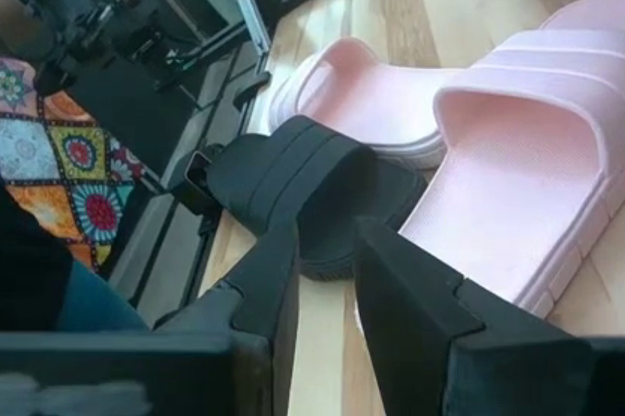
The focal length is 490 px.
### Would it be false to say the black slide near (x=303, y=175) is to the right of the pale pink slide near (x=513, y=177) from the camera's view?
yes

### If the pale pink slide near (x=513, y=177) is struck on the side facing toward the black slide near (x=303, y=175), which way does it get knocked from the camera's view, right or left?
right

